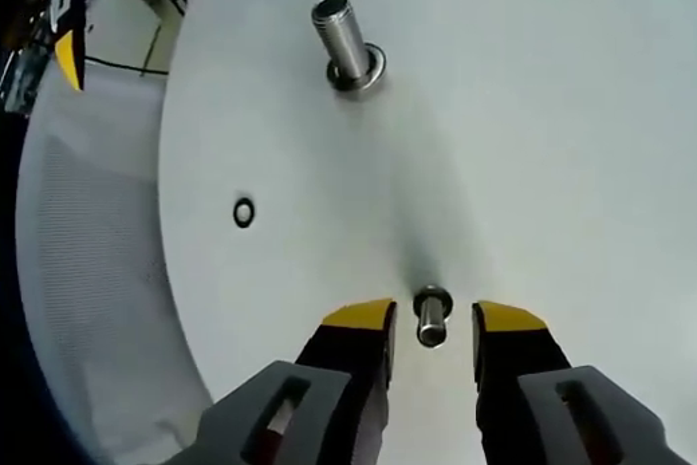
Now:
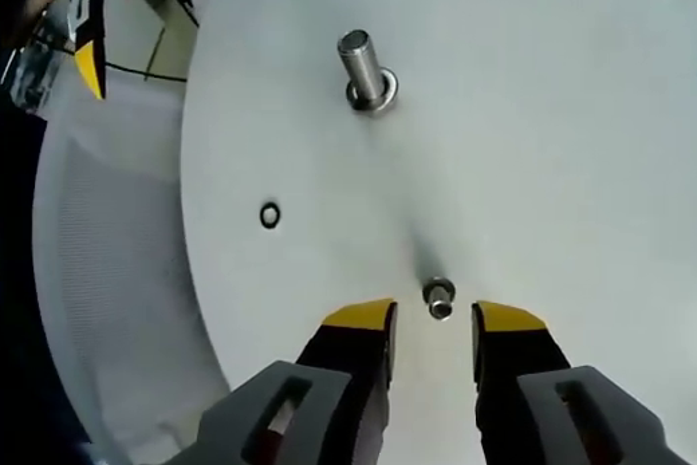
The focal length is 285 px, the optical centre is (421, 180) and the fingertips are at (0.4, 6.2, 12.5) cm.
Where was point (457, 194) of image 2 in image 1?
[455, 186]
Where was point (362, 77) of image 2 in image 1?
[343, 50]
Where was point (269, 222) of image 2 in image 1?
[243, 220]
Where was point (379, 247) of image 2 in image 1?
[365, 247]
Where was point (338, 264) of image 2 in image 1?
[319, 267]
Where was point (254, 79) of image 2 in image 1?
[234, 66]
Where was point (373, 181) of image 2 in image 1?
[358, 172]
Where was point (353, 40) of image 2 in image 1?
[329, 7]
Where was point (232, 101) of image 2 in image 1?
[212, 89]
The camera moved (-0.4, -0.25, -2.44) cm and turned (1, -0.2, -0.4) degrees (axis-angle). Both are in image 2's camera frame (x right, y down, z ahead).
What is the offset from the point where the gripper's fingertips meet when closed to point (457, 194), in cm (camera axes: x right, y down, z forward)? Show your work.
Match in image 1: (455, 186)
Lens distortion: small
Corrected for the turn = (455, 186) rotated by (-1, 0.2, 0.4) degrees = (456, 191)
Parallax in y = 191 - 194 = -3 px, too small to triangulate
Estimated depth: about 18.0 cm
Right of the camera = (x - centre x) * depth / focal length = (457 - 421) * 18.0 / 285 = 2.3 cm
Down from the camera = (y - centre y) * depth / focal length = (194 - 180) * 18.0 / 285 = 0.9 cm
From the fingertips = (right, down, depth) - fingertips = (2.3, 0.9, 18.0) - (0.4, 6.2, 12.5) = (1.9, -5.3, 5.5) cm
Is that point where the fingertips would close? no
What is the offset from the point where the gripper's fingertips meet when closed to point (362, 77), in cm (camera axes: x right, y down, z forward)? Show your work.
Match in image 1: (343, 50)
Lens distortion: too large to triangulate
Estimated depth: about 15.8 cm
Right of the camera: about -3.5 cm
Down from the camera: about -6.1 cm
From the fingertips = (right, down, depth) - fingertips = (-3.5, -6.1, 15.8) - (0.4, 6.2, 12.5) = (-3.9, -12.3, 3.3) cm
Is that point where the fingertips would close? no
